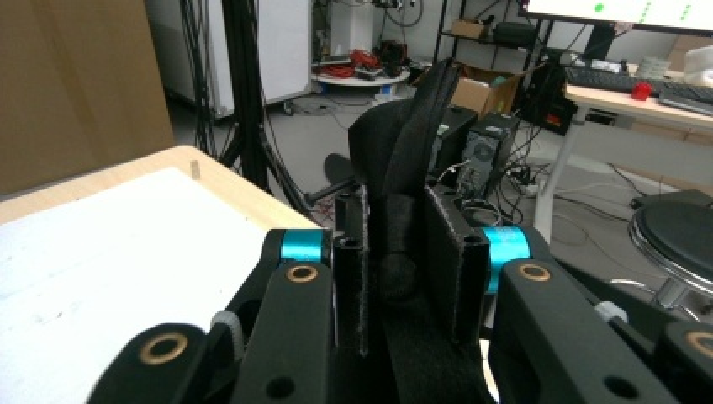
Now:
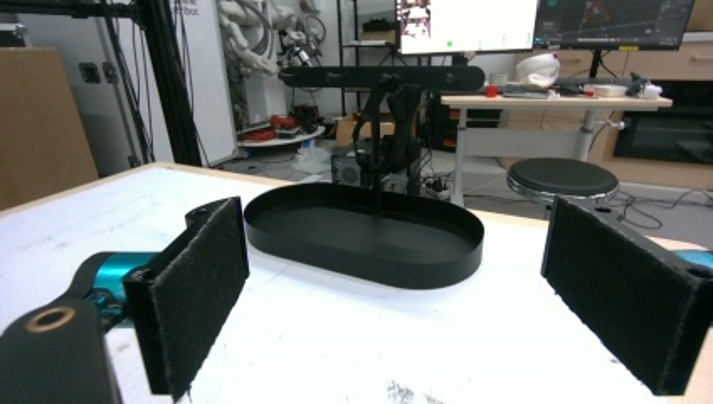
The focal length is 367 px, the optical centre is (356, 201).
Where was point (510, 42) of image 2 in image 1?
[690, 19]
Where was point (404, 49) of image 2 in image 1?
[531, 6]
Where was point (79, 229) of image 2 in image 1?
[22, 300]
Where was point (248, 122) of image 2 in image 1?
[328, 52]
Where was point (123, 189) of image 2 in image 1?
[117, 209]
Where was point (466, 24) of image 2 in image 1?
out of view
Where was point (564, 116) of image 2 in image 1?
out of view
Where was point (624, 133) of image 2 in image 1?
out of view
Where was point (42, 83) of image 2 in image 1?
out of view
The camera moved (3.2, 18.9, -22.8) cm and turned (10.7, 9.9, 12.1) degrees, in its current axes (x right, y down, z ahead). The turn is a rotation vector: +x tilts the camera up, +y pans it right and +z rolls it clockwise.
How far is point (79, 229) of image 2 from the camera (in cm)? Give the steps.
Same point in image 1: (22, 300)
Lens distortion: small
Corrected for the turn = (22, 300) rotated by (-10.7, -9.9, -12.1) degrees = (-116, 511)
Parallax in y = 511 − 229 = 282 px
Pixels from centre = 511 − 201 = 310 px
Depth = (focal length × move down − pixels from centre × move ahead) / parallax = (367 × 18.9 − 310 × (-22.8)) / 282 = (6936.3 − (-7068)) / 282 = 14004.3 / 282 = 49.7 cm
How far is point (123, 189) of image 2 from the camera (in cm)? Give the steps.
Same point in image 1: (117, 209)
Lens distortion: small
Corrected for the turn = (117, 209) rotated by (-10.7, -9.9, -12.1) degrees = (19, 352)
Parallax in y = 352 − 189 = 163 px
Pixels from centre = 352 − 201 = 151 px
Depth = (focal length × move down − pixels from centre × move ahead) / parallax = (367 × 18.9 − 151 × (-22.8)) / 163 = (6936.3 − (-3442.8)) / 163 = 10379.1 / 163 = 63.7 cm
